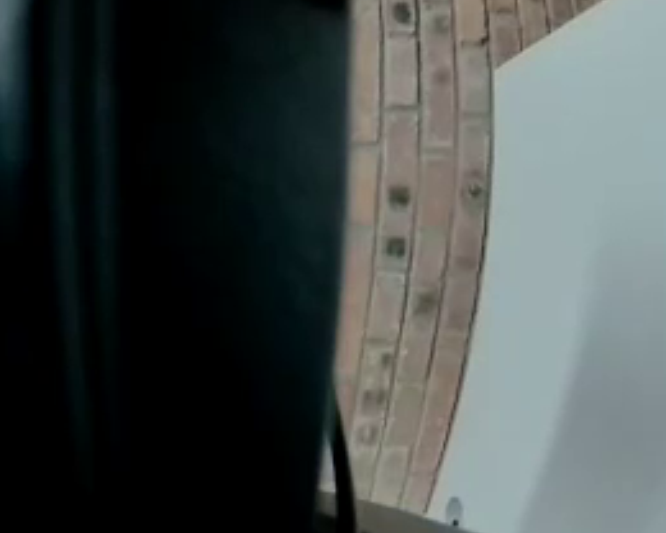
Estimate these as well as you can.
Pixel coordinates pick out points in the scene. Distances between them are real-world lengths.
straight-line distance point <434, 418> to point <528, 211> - 44.4 centimeters
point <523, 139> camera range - 66.7 centimeters
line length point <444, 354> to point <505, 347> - 14.5 centimeters
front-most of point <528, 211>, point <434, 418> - Point <528, 211>
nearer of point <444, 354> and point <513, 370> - Point <513, 370>
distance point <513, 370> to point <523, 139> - 37.3 centimeters
